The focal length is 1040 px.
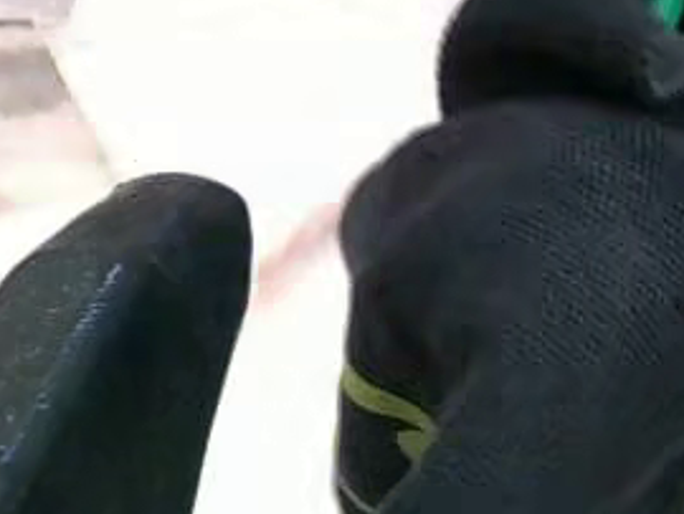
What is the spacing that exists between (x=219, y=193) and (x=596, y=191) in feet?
0.13

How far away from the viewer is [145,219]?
84 millimetres

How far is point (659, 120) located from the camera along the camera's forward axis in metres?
0.11

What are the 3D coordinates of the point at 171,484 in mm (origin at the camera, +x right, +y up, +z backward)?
(-13, -18, -89)

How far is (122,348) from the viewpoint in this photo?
76 millimetres

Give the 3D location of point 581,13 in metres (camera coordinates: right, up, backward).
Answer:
(0.028, 0.029, -0.118)

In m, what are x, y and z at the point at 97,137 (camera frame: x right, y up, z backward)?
(-0.269, 0.136, -1.210)

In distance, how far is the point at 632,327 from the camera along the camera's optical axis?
4.02 inches

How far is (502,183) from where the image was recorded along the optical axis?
11.4 cm

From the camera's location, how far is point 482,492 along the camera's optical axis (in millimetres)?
102

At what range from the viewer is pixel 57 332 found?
7.2cm

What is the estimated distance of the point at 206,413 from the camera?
9.8 cm

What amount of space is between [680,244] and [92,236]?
59mm

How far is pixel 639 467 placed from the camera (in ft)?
0.35
